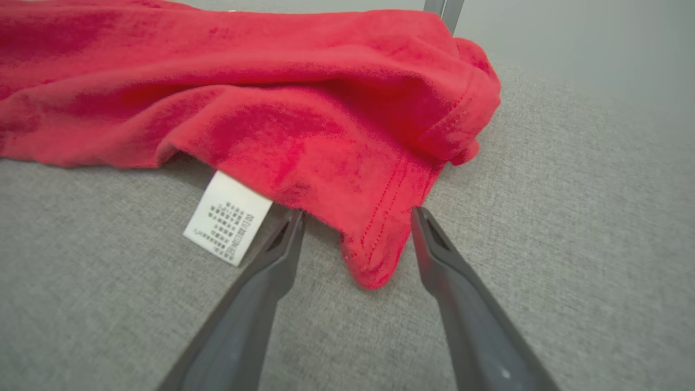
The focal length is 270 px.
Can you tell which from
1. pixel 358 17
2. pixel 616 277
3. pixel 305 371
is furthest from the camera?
pixel 358 17

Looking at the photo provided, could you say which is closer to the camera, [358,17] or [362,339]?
[362,339]

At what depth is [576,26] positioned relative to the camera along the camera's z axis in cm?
43.8

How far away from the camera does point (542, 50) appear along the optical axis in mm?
484

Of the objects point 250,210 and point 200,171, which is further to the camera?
point 200,171

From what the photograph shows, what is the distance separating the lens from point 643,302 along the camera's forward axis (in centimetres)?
10.5

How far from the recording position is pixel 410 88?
0.384 ft

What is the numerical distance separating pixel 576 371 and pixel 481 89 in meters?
0.12

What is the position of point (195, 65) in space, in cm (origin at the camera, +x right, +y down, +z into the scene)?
(-7.1, -6.0, 12.4)

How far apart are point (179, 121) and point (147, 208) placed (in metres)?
0.04

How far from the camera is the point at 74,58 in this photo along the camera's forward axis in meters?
0.16

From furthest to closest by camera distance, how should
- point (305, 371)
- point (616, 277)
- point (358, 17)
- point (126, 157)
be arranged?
point (358, 17), point (126, 157), point (616, 277), point (305, 371)

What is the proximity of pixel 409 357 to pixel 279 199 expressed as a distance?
2.93 inches

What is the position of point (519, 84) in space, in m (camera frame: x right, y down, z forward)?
(0.143, -0.091, 0.218)

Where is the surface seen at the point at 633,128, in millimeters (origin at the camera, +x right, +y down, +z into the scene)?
(215, -49, 190)

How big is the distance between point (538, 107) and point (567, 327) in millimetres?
160

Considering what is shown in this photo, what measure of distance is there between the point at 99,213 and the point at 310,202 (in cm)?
10.7

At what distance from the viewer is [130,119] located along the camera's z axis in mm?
126

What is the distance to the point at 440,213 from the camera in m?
0.13

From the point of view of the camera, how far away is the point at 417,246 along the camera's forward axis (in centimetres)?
9.4

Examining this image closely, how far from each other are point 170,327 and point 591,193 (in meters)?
0.21

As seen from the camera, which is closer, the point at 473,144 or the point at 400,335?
the point at 400,335

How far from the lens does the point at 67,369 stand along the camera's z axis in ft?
0.29
